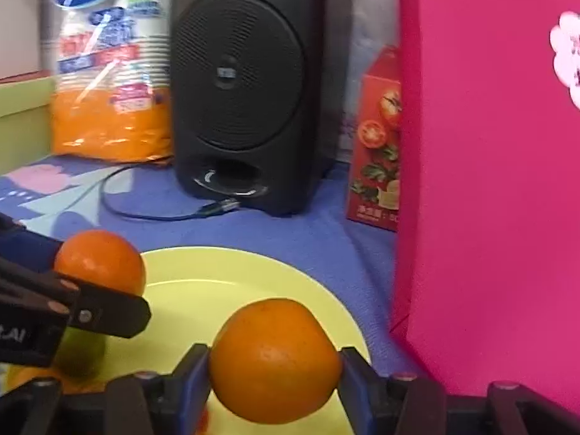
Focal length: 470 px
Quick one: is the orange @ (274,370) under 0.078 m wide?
Yes.
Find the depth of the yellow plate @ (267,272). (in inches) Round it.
11
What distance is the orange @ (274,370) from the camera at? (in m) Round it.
0.12
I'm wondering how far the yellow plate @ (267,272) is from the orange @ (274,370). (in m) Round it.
0.16
